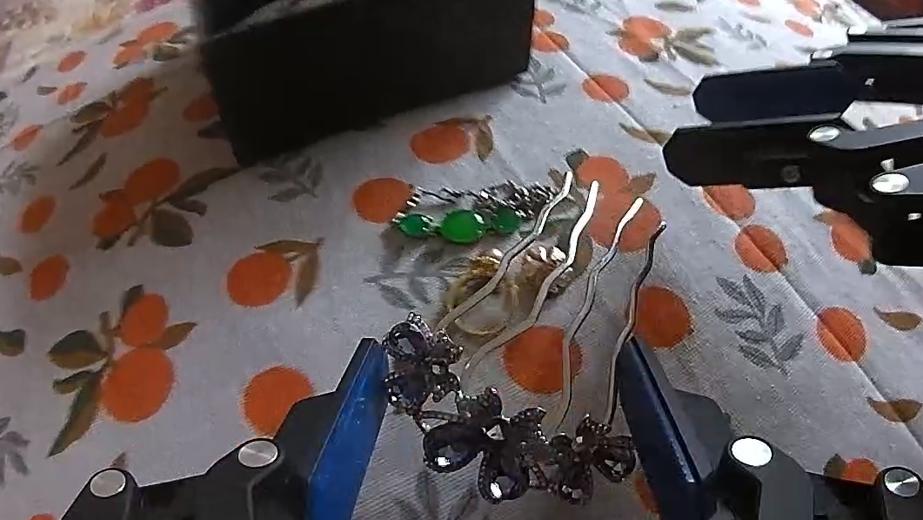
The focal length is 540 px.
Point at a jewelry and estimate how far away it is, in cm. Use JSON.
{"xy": [498, 209], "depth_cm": 17.6}
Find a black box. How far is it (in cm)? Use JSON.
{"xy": [445, 29], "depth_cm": 18.7}
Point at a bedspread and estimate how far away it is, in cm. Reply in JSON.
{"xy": [93, 292], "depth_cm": 14.4}
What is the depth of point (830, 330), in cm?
15.0
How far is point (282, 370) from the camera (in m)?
0.135
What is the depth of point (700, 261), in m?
0.167
